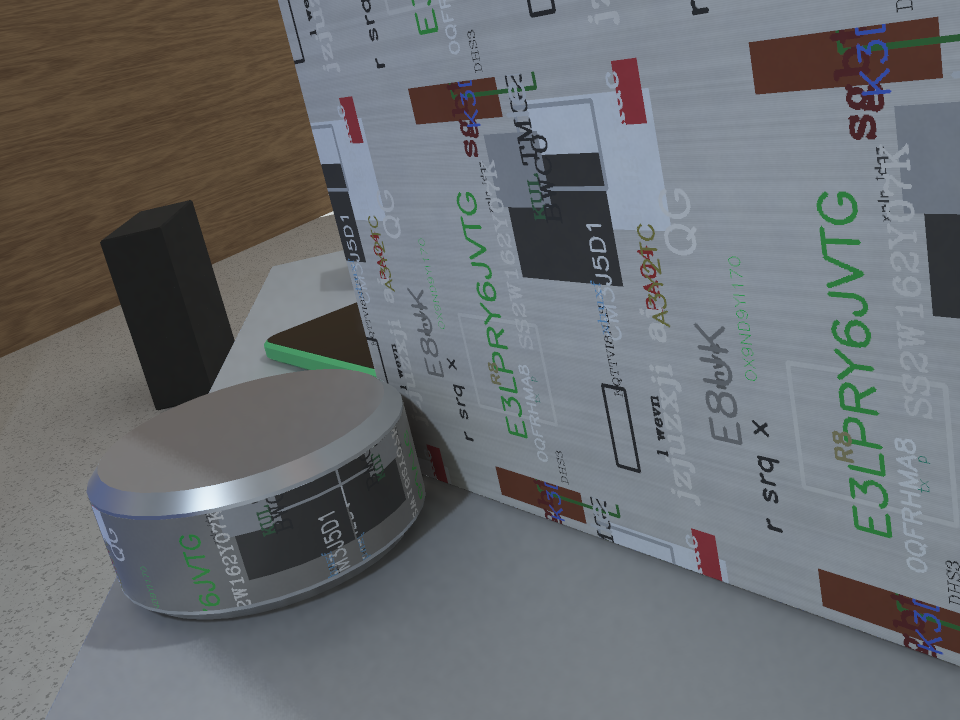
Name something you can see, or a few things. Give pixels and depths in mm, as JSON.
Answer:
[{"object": "can", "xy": [258, 493], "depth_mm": 248}]

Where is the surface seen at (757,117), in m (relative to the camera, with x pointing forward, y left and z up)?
(0.178, -0.046, 0.040)

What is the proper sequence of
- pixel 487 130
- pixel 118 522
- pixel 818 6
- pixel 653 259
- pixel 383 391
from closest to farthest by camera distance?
pixel 818 6 < pixel 653 259 < pixel 487 130 < pixel 118 522 < pixel 383 391

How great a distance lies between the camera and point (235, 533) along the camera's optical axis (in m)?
0.249

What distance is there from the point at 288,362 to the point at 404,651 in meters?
0.238

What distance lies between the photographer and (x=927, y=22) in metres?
0.151

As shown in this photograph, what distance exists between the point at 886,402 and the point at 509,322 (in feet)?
0.321

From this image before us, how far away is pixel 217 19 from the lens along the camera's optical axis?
4.402 meters

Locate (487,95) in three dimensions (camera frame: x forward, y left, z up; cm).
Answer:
(23.0, -0.2, 5.7)

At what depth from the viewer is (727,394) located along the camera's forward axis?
0.207m

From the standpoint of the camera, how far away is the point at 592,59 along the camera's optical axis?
0.203 m

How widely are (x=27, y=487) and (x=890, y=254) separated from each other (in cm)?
239.5

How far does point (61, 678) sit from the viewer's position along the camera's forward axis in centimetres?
152.0

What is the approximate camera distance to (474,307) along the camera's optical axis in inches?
10.35

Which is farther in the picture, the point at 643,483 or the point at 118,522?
the point at 118,522

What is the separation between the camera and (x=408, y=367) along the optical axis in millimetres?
299

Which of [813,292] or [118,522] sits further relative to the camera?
[118,522]

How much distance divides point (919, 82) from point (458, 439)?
166 millimetres
